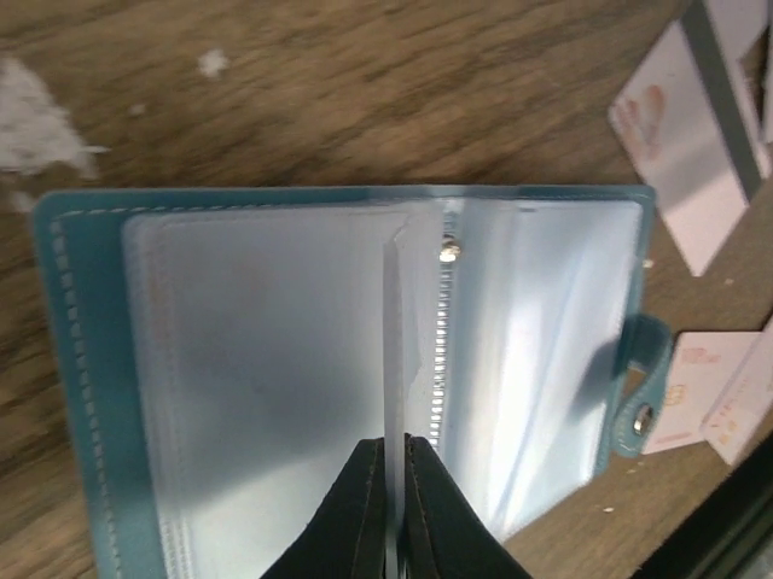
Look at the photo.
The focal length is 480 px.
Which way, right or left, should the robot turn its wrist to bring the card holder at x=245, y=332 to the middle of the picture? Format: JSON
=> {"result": "left"}
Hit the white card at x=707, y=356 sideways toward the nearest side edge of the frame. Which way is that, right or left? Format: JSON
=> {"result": "right"}
